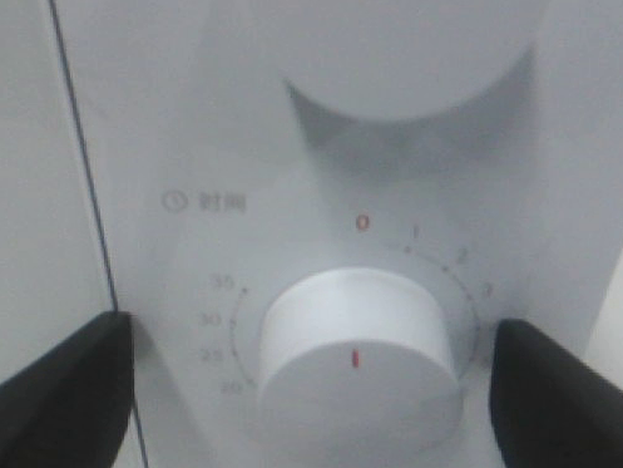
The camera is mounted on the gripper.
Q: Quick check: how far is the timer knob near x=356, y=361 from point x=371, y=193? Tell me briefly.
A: The distance from the timer knob near x=356, y=361 to point x=371, y=193 is 28 mm.
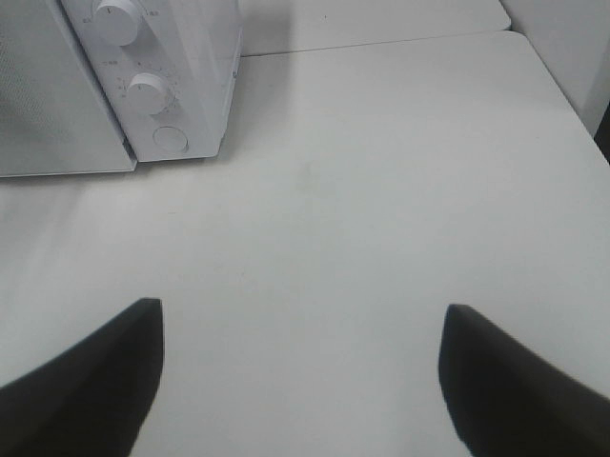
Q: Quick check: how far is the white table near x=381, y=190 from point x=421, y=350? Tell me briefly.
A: The distance from the white table near x=381, y=190 to point x=421, y=350 is 176 mm.
